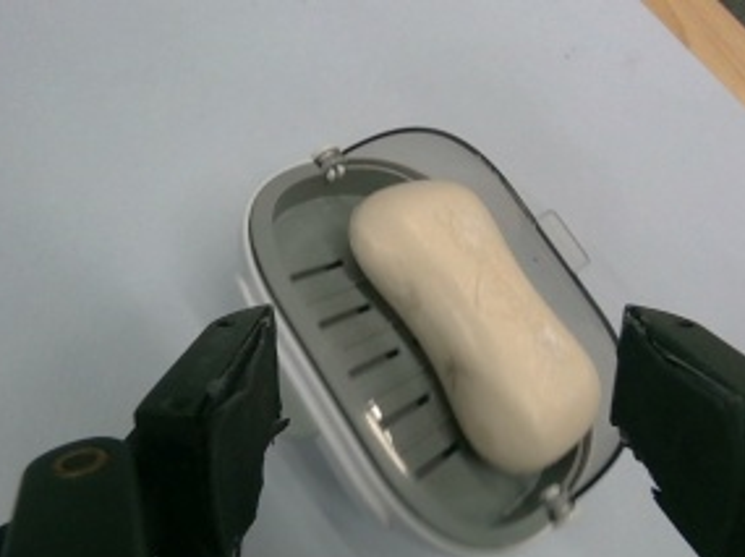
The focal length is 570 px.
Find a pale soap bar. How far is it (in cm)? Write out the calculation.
Pixel: (435, 260)
Edges: (389, 189), (563, 451)
Span in pixels = sqrt((563 - 389)**2 + (451 - 189)**2) = 315 px
Actual span ~ 8.9 cm
Distance from the camera = focal length * actual span / span in pixels = 570 * 8.9 / 315 = 16.1 cm
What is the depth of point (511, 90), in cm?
24.8
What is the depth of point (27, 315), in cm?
19.8
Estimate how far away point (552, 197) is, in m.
0.236
